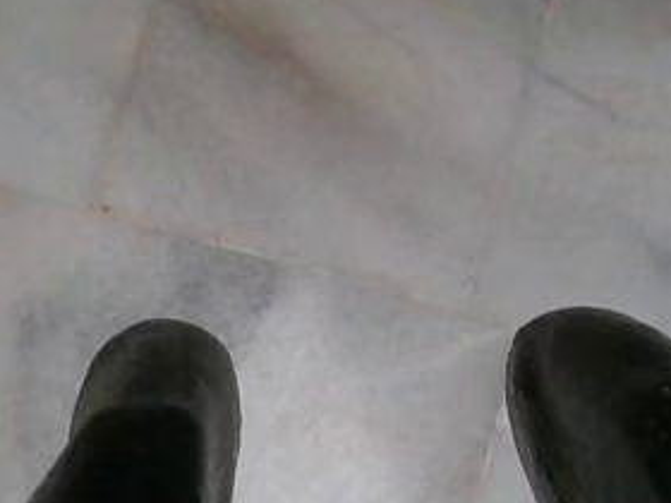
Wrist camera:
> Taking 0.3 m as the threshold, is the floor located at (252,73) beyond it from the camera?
yes
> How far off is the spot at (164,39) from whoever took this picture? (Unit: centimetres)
67.0 cm
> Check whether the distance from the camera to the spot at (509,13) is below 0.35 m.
no
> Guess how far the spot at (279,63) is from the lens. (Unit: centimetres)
69.3 cm
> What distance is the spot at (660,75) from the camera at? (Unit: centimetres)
79.2 cm
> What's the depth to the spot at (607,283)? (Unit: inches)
29.5 in
